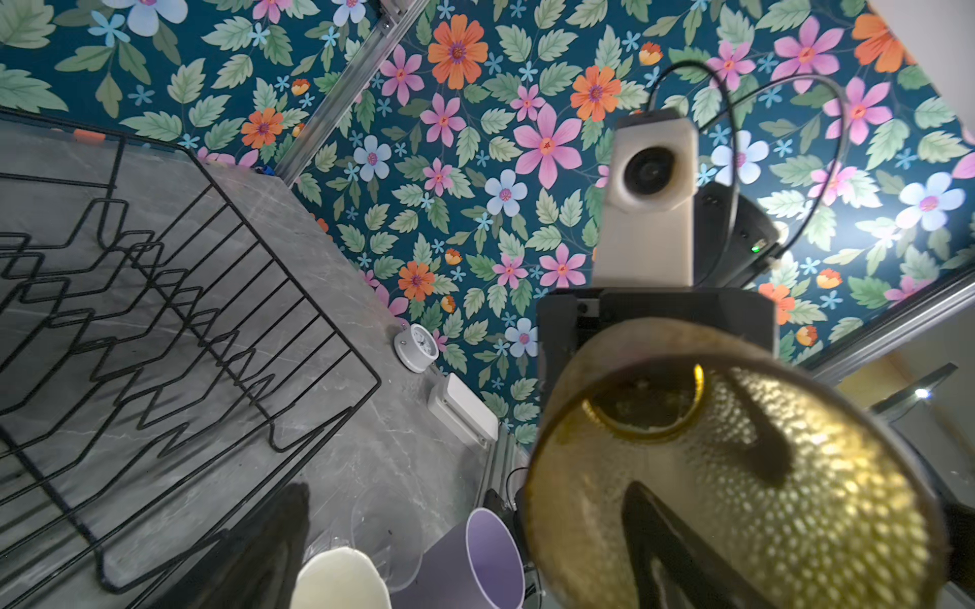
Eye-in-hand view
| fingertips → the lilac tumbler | 32 cm. |
